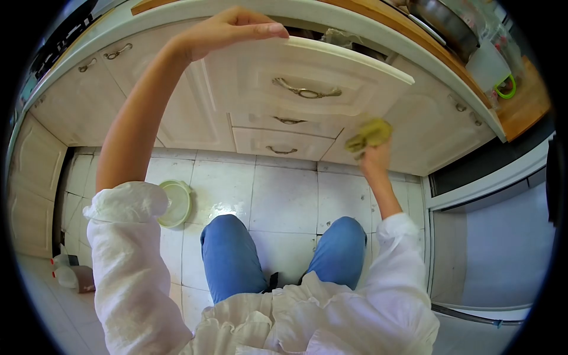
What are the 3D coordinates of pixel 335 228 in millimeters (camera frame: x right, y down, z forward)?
(162, 146, 530)

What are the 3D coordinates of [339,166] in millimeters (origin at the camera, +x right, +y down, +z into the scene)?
(279, -74, 873)

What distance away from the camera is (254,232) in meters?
0.753

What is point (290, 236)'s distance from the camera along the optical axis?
2.501ft

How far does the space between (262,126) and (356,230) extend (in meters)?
0.437

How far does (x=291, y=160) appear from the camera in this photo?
86.1 centimetres

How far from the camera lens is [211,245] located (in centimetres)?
43.4

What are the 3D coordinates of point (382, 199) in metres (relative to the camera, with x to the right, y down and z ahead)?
(0.232, 0.042, 0.379)

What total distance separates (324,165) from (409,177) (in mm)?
593

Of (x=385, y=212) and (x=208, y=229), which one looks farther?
(x=208, y=229)

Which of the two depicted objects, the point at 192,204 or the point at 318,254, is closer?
the point at 318,254

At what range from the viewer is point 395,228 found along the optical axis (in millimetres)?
338

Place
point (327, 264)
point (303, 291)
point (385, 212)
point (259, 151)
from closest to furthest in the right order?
point (303, 291) < point (385, 212) < point (327, 264) < point (259, 151)

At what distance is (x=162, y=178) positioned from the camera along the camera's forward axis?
74.0 cm

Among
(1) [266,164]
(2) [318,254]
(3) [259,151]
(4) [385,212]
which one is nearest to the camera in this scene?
(4) [385,212]

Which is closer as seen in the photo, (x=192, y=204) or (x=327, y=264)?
(x=327, y=264)

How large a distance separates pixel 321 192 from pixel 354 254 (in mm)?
404

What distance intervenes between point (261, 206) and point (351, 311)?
616 mm

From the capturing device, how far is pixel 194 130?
0.599m

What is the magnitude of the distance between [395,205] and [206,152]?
80.9 cm

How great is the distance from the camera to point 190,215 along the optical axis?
0.715 m

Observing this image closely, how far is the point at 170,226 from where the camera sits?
65.9 cm

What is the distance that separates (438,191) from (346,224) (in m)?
0.920
